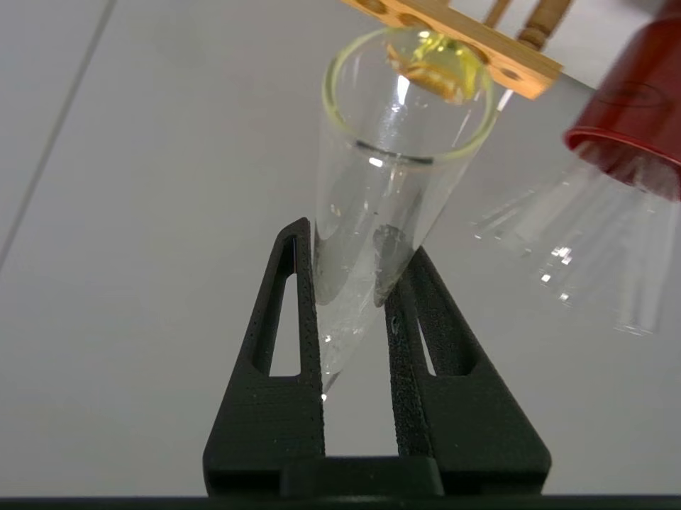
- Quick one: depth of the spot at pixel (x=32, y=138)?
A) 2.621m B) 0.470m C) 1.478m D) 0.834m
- B)
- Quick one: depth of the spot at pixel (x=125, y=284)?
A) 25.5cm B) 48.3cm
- B)
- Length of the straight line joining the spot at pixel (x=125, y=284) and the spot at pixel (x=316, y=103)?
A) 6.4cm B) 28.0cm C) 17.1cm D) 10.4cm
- B)
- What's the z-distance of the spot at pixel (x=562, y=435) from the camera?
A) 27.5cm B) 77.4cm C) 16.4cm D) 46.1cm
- D)
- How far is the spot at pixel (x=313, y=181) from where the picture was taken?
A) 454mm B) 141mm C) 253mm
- A)
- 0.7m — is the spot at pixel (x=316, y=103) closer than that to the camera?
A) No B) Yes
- B)
